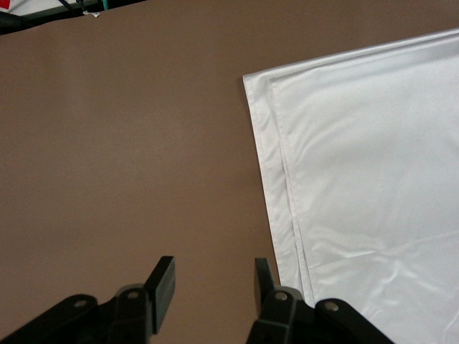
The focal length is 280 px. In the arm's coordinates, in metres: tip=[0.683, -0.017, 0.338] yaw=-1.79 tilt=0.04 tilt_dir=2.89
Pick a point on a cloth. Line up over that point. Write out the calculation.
Cloth: pixel (372, 178)
Where the gripper would land: (226, 186)
Error right in the image ≈ 0.265 m
Error up in the image ≈ 0.009 m
Image right, in the arm's axes = (cos(yaw), sin(yaw)) = (cos(-1.79), sin(-1.79)) = (-0.217, -0.976)
Image up, in the arm's axes = (-sin(yaw), cos(yaw)) = (0.976, -0.217)
Move = error right · image right + error up · image up = 0.265 · (-0.217, -0.976) + 0.009 · (0.976, -0.217) = (-0.049, -0.261) m
Goal = tip + move = (0.683, -0.017) + (-0.049, -0.261) = (0.634, -0.278) m
Distance to move = √((-0.049)² + (-0.261)²) = 0.266 m
Already lined up (within 0.02 m)? 0.266 ≥ 0.02, so no
